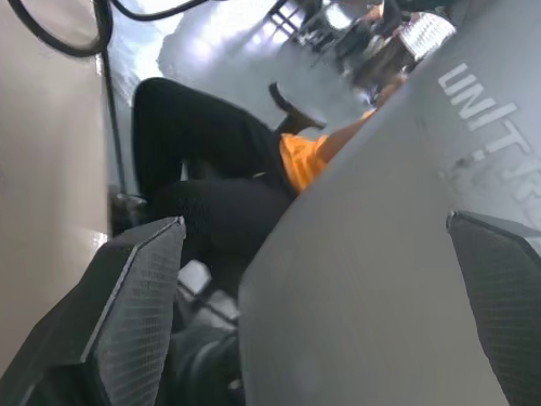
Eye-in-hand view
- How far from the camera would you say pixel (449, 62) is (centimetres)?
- Around 22.4 cm.
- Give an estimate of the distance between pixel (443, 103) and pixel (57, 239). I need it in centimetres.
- Around 21.0 cm.
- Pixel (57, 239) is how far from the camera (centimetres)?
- Around 22.4 cm.
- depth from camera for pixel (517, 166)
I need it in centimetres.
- Around 17.4 cm.
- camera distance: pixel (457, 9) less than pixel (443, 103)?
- No.
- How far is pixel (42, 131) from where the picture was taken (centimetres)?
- Around 25.6 cm.
